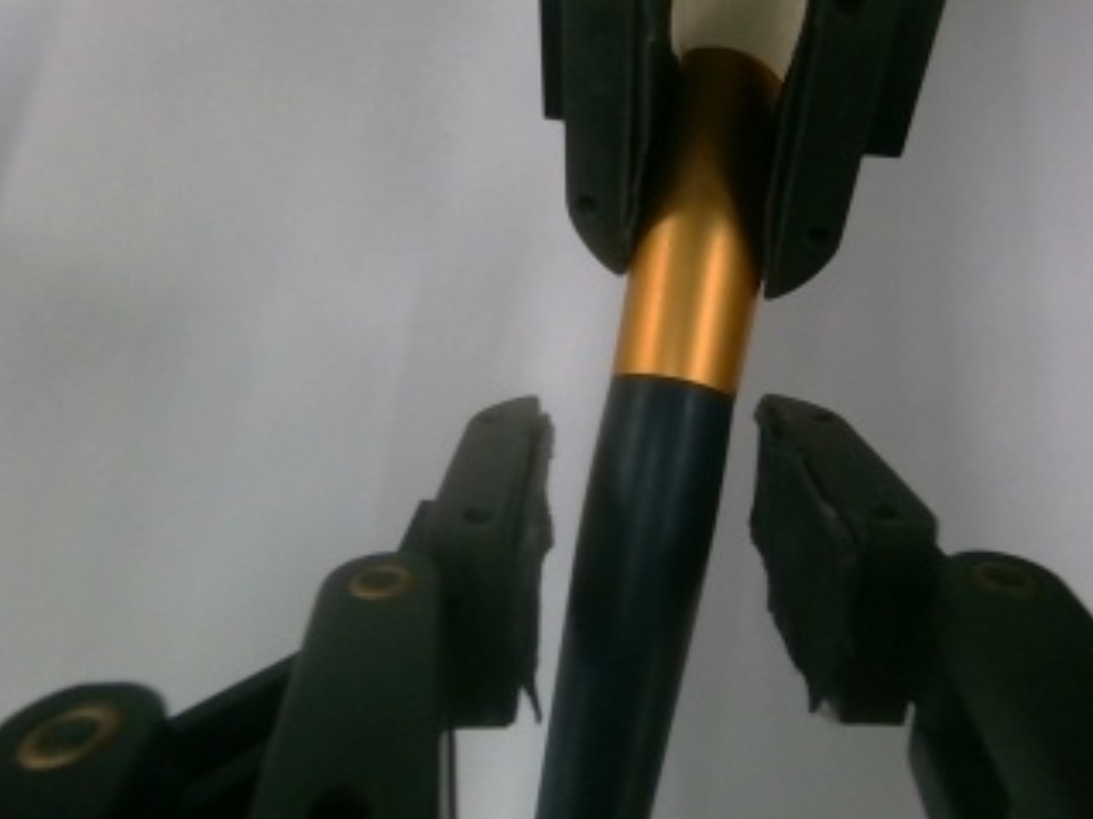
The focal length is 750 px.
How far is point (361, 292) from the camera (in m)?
0.17
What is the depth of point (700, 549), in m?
0.09
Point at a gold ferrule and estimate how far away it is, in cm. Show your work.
Pixel: (697, 251)
Opposite edges: (650, 206), (757, 228)
Apparent size = √((757 − 650)² + (228 − 206)²) = 109 px
True size ≈ 1.4 cm
Distance from the camera = focal length × true size / apparent size = 750 × 1.4 / 109 = 9.6 cm
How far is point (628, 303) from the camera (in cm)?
9.8
